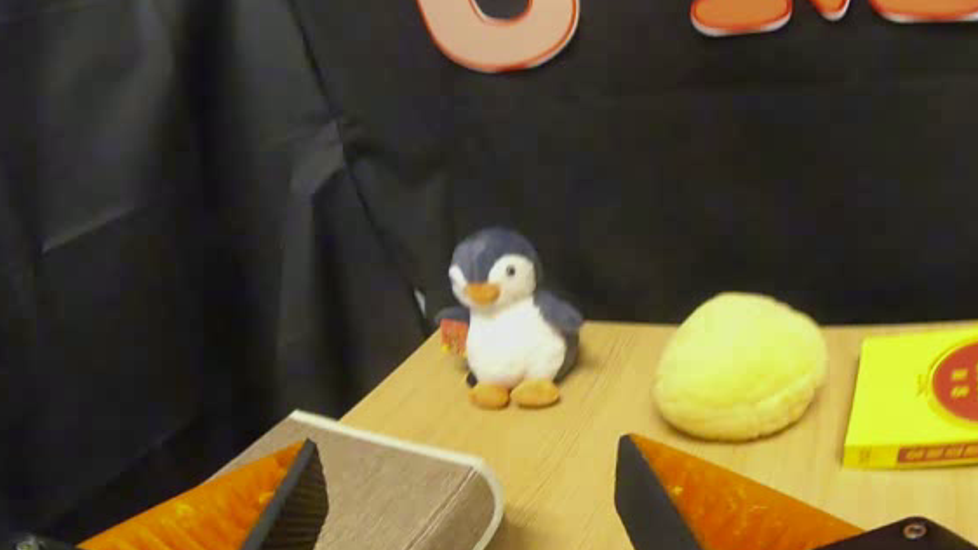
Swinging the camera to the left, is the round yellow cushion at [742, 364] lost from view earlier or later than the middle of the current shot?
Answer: earlier
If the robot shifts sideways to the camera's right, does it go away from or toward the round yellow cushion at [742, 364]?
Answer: toward
